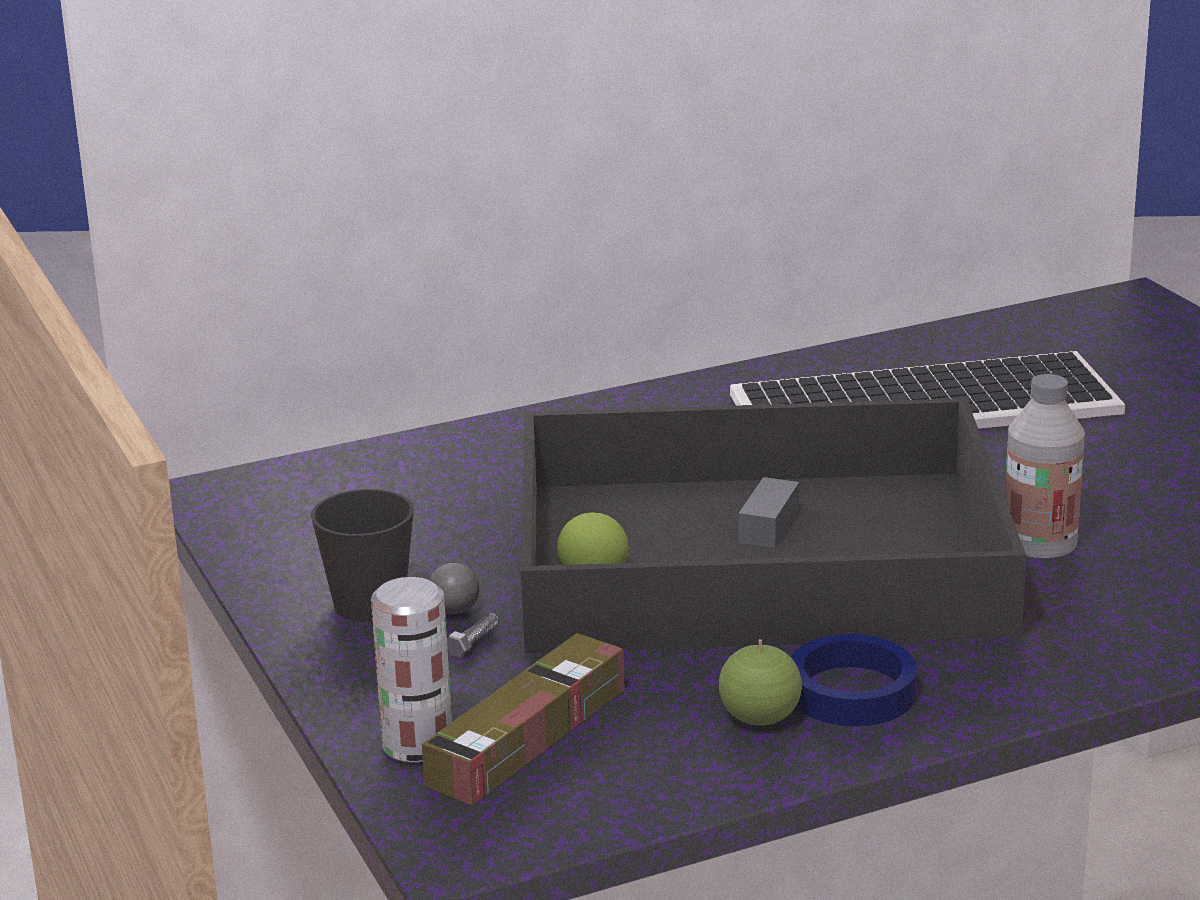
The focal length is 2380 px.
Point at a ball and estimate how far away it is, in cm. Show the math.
Location: (457, 587)
Endpoints: (446, 564), (467, 609)
Size in pixels = sqrt((467 - 446)**2 + (609 - 564)**2) = 50 px
Real size ~ 4.1 cm
Distance from the camera = focal length * real size / size in pixels = 2380 * 4.1 / 50 = 195.2 cm
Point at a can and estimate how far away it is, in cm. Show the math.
Location: (411, 665)
Endpoints: (406, 577), (417, 763)
Size in pixels = sqrt((417 - 406)**2 + (763 - 577)**2) = 186 px
Real size ~ 14.1 cm
Distance from the camera = focal length * real size / size in pixels = 2380 * 14.1 / 186 = 180.4 cm
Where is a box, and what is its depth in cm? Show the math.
Location: (522, 718)
Endpoints: (501, 688), (546, 748)
Size in pixels = sqrt((546 - 501)**2 + (748 - 688)**2) = 75 px
Real size ~ 5.6 cm
Distance from the camera = focal length * real size / size in pixels = 2380 * 5.6 / 75 = 177.7 cm
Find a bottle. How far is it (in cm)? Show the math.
Location: (1045, 470)
Endpoints: (1038, 557), (1050, 374)
Size in pixels = sqrt((1050 - 1038)**2 + (557 - 374)**2) = 183 px
Real size ~ 15.9 cm
Distance from the camera = focal length * real size / size in pixels = 2380 * 15.9 / 183 = 206.8 cm
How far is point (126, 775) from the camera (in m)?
1.652
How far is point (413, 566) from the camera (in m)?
2.053
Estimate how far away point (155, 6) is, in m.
2.086
